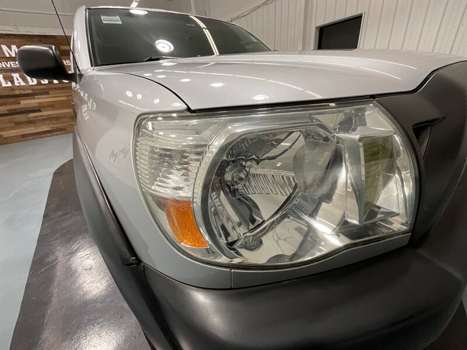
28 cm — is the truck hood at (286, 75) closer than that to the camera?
Nope.
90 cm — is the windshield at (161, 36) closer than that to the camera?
Nope.
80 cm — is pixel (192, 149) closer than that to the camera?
Yep.
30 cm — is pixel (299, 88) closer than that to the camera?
Nope.
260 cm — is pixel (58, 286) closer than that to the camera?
Yep.
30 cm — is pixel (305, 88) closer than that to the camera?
Nope.
